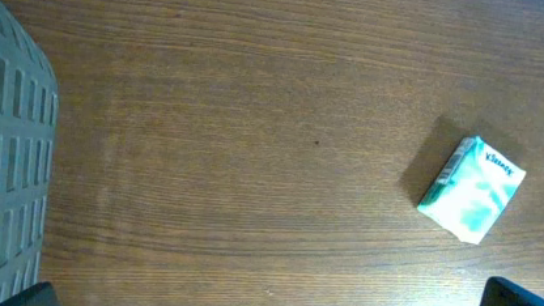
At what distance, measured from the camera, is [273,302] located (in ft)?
1.14

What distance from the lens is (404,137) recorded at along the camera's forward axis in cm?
36.5

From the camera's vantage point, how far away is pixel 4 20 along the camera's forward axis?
0.20m

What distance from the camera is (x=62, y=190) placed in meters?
0.32

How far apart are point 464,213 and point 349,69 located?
15.0 cm

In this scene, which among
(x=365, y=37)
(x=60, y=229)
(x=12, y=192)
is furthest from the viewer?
(x=365, y=37)

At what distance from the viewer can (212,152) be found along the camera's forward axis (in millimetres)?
341

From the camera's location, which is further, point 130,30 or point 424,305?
point 424,305

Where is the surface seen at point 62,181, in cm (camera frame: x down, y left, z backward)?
(2.2, 16.0, -32.4)

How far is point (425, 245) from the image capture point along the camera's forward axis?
1.202 ft

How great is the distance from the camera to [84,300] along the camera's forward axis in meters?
0.33

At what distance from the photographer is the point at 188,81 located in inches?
13.37

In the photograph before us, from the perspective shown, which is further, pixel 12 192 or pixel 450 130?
pixel 450 130

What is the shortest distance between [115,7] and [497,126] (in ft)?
1.12

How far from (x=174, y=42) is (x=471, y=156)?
0.26 m

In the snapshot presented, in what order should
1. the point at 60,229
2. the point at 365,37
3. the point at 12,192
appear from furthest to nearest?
1. the point at 365,37
2. the point at 60,229
3. the point at 12,192

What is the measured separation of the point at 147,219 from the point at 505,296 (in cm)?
28.8

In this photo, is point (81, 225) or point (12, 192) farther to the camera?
point (81, 225)

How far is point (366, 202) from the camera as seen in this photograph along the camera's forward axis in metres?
0.36

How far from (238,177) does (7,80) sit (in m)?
0.18

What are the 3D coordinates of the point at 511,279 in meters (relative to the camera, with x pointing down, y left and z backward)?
(0.114, -0.216, -0.378)

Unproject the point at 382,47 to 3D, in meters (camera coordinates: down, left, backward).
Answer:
(-0.090, -0.095, -0.364)

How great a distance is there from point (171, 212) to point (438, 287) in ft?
0.78
